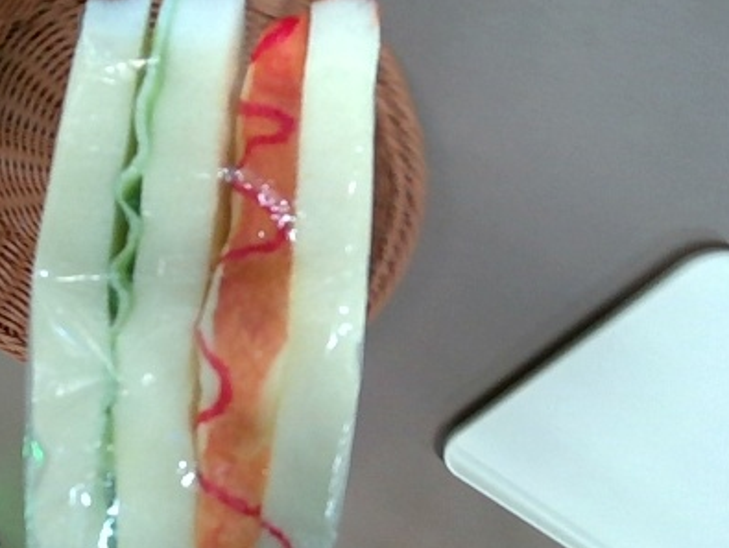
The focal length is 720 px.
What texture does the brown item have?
Woven, like wicker
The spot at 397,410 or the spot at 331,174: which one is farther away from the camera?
The spot at 397,410.
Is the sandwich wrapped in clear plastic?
Yes, it is covered in shiny clear plastic.
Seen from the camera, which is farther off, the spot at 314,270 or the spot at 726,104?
The spot at 726,104.
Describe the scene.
A plastic-wrapped sandwich, possibly a replica, is in the foreground, with pale bread layers, a green ruffled filling and an orange filling with red squiggles. Behind it is a brown woven basket on a grey surface. A flat whitish object with a rounded corner is at the right.
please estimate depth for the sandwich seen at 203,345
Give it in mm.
Approximately 94 mm.
